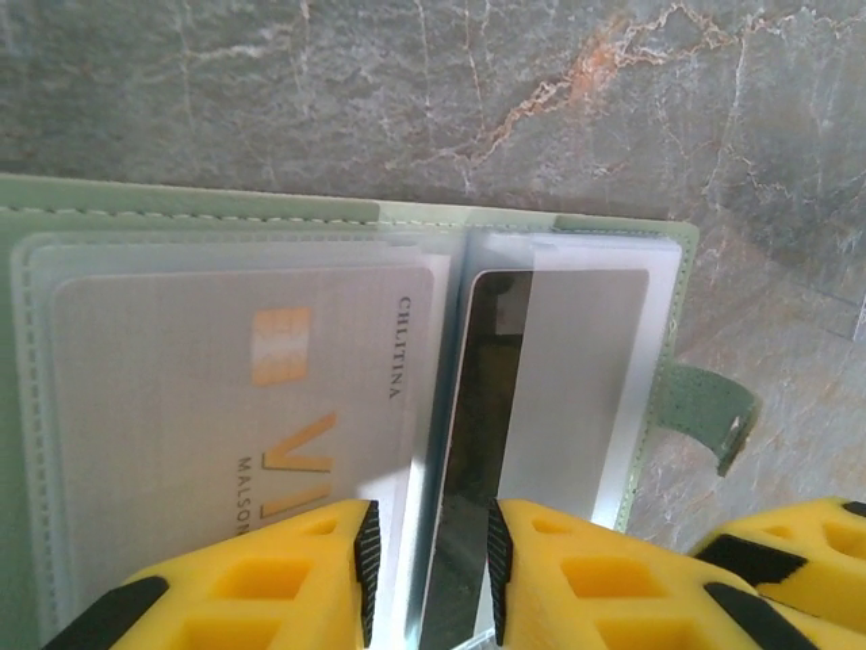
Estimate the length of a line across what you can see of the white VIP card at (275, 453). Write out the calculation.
Physical size ~ 5.6 cm
Edge pixels: (57, 453), (412, 453)
Apparent size = 412 - 57 = 355 px
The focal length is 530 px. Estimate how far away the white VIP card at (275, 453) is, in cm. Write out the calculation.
Depth = focal length * physical size / apparent size = 530 * 5.6 / 355 = 8.4 cm
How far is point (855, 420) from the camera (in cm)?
36.0
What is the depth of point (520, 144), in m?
0.10
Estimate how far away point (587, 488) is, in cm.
14.1
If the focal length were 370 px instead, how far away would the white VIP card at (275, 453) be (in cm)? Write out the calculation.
Depth = focal length * physical size / apparent size = 370 * 5.6 / 355 = 5.8 cm
